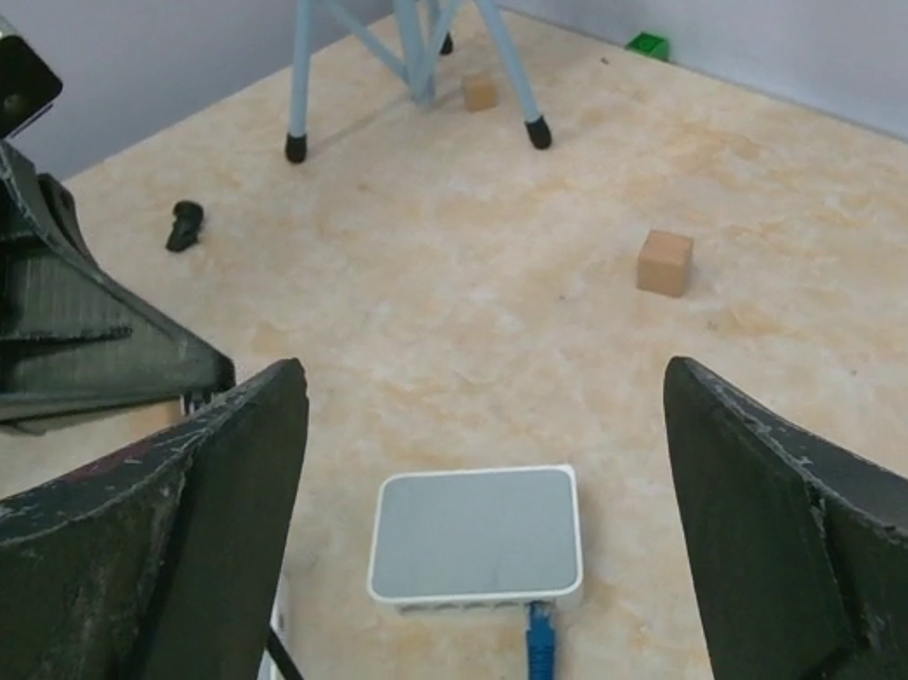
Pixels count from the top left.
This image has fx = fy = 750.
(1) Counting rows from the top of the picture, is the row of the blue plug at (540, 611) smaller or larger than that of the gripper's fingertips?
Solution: The row number is larger for the blue plug at (540, 611).
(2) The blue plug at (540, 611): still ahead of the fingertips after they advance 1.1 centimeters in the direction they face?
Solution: yes
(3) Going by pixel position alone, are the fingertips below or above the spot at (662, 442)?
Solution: In the shot, the fingertips are above the spot at (662, 442).
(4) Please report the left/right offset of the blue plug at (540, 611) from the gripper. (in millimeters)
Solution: 20 millimeters to the right, roughly.
